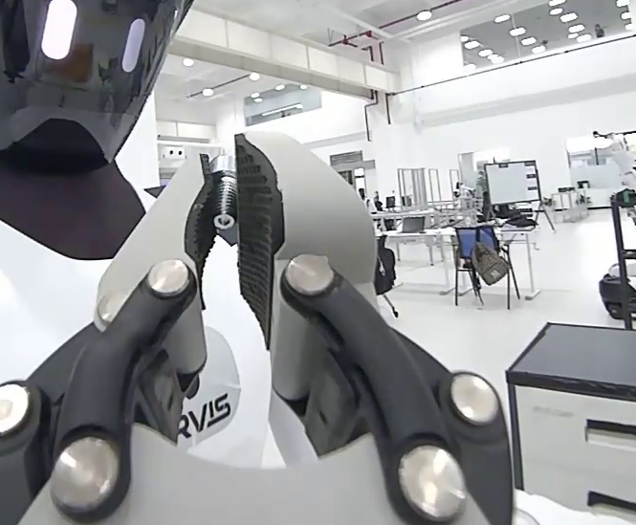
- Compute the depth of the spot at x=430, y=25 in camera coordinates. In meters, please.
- Approximately 7.111 m.
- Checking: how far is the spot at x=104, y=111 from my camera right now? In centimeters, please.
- Approximately 29.6 cm.
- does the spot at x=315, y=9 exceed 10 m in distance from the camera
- No.
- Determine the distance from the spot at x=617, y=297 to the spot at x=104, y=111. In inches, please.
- Approximately 160.9 in.
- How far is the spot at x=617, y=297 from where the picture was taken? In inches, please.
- Approximately 143.5 in.
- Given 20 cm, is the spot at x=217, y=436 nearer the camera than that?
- No.
